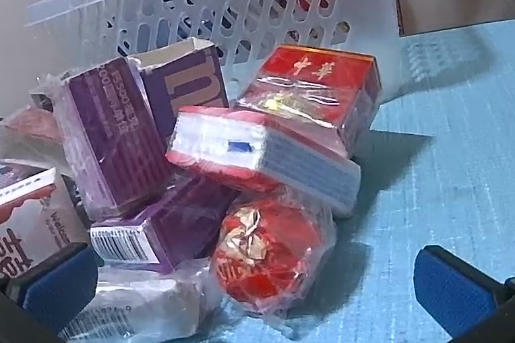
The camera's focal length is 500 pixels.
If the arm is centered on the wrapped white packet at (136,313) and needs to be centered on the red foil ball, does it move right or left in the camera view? right
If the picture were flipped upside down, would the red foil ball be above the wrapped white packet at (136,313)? no
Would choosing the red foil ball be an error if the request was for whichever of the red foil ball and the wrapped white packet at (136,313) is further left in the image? yes
